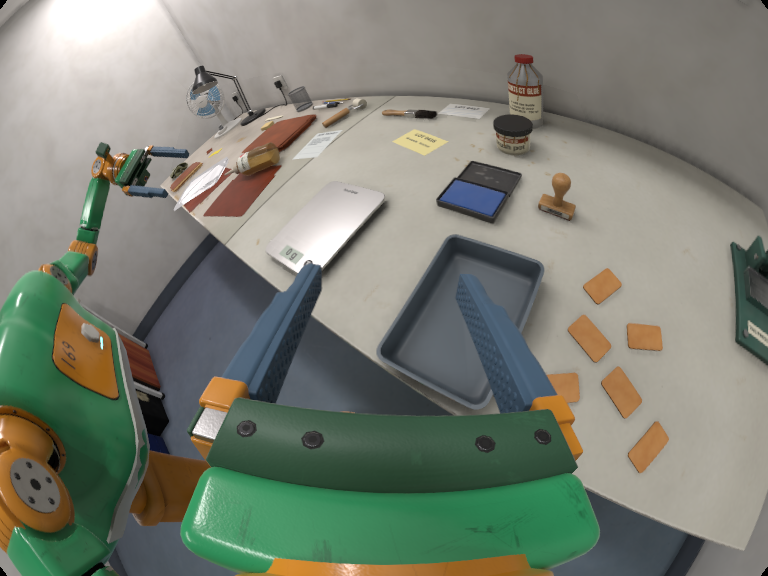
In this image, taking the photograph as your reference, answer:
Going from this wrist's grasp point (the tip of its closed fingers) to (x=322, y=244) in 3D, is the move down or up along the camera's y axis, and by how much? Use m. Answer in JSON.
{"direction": "up", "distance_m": 0.073}

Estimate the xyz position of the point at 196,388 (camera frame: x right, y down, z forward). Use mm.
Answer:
(-1110, 595, 1369)

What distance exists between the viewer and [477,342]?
12.5 centimetres

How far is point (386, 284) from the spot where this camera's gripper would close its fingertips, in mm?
261

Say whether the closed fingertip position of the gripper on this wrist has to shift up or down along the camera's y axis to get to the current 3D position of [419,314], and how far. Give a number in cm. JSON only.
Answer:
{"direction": "down", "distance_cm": 4.0}

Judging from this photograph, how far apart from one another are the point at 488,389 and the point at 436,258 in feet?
0.607

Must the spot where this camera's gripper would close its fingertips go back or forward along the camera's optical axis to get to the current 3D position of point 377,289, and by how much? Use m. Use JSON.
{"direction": "forward", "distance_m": 0.260}

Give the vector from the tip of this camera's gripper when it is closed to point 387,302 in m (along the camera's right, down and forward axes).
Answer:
(0.001, 0.025, 0.243)

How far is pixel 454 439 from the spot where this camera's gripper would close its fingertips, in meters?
0.120

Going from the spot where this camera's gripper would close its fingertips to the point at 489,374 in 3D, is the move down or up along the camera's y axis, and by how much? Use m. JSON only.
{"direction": "down", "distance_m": 0.039}

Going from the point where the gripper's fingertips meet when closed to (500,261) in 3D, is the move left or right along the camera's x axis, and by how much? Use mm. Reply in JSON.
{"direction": "right", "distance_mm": 158}

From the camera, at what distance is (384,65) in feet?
2.536

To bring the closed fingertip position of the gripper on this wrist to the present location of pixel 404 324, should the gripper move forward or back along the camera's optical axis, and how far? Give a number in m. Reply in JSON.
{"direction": "forward", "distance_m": 0.196}

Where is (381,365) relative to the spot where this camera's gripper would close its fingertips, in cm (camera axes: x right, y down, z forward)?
(-0.7, 10.5, 19.5)

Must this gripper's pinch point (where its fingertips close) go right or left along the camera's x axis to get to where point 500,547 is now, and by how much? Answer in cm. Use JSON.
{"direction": "right", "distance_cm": 1.6}

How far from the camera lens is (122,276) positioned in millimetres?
1510

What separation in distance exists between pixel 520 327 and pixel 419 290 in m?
0.137

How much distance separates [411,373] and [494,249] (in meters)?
0.198

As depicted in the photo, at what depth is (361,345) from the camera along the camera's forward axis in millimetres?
387

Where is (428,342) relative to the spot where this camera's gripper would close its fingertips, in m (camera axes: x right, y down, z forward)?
(0.053, 0.074, 0.191)
